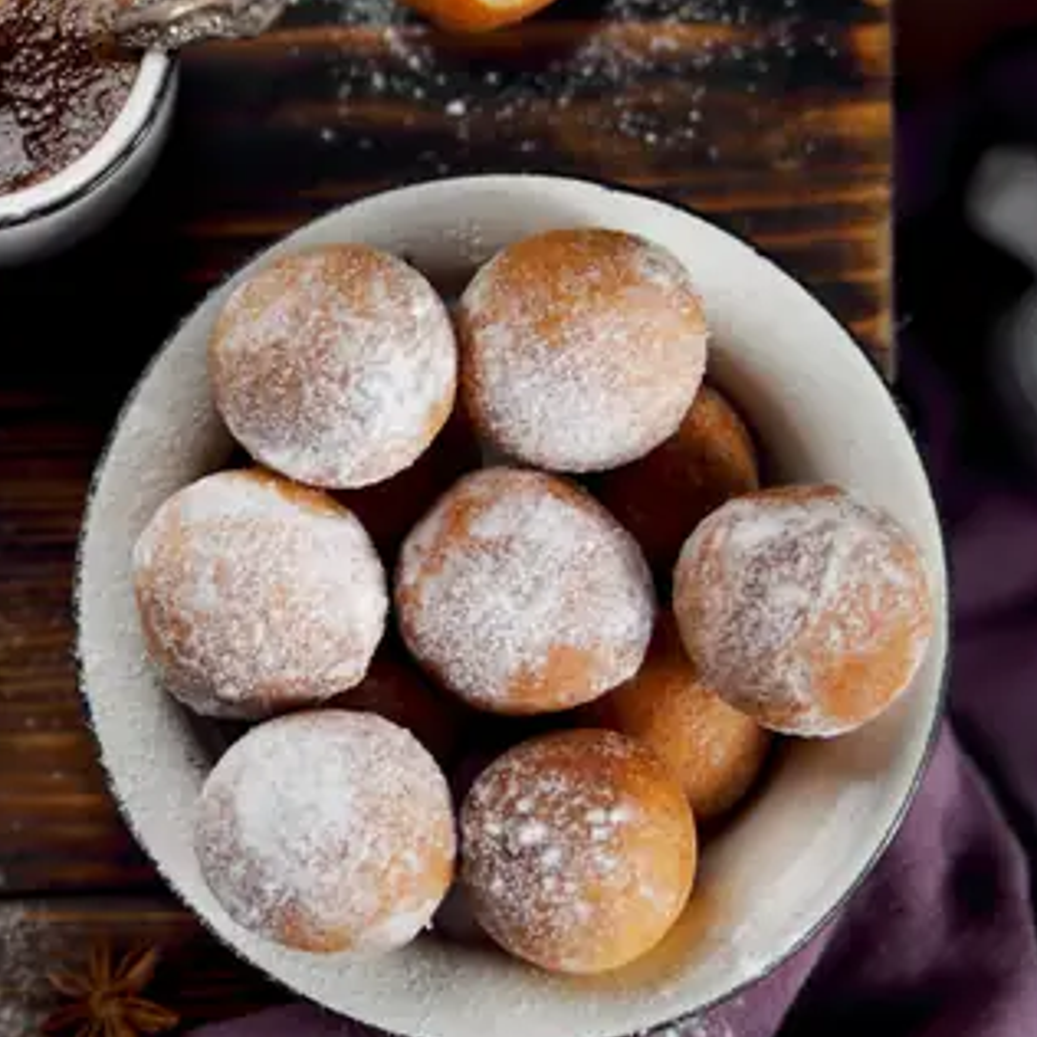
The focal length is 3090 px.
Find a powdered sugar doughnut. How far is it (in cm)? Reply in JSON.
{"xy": [805, 608], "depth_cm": 57.3}
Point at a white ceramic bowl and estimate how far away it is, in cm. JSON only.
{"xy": [805, 779], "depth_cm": 61.1}
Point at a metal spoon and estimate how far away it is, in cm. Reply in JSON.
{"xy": [211, 4], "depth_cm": 60.3}
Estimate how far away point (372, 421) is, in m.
0.582
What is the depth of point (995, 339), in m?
0.852
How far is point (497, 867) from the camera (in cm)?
58.9
